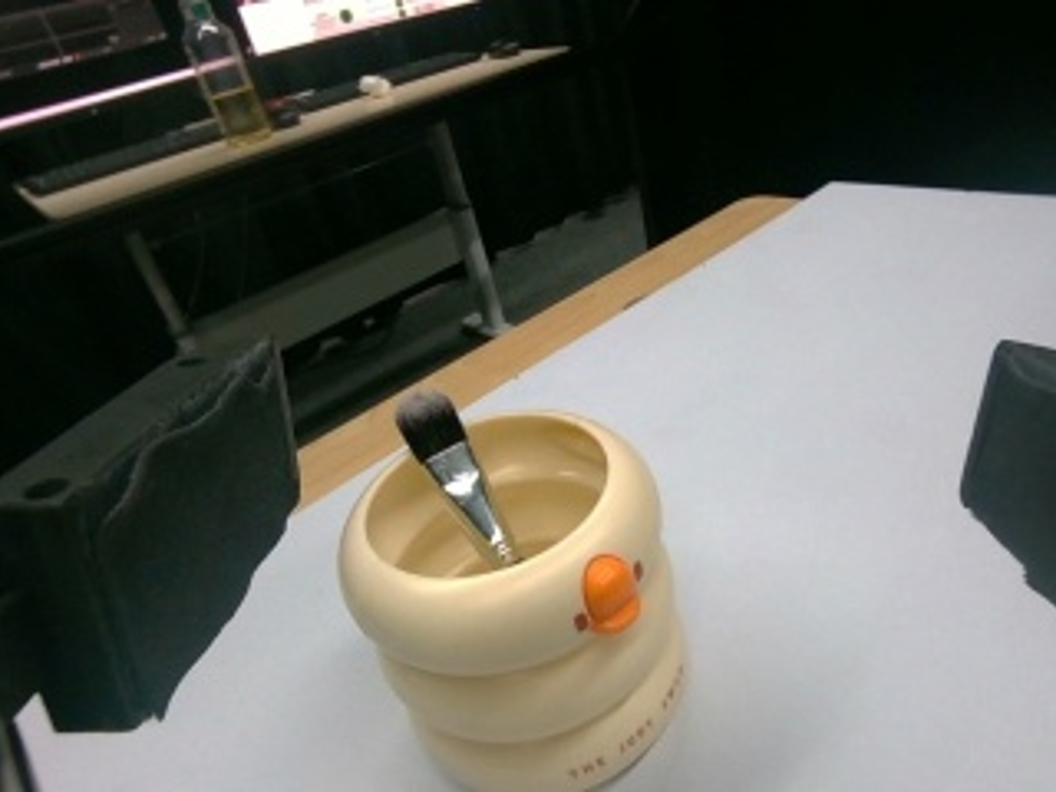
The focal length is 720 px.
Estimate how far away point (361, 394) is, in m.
1.89
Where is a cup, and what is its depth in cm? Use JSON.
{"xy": [516, 602], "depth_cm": 18.6}
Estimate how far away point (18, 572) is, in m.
0.06
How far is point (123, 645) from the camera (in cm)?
6.3
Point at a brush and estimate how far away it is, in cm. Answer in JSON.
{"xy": [453, 476], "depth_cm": 24.3}
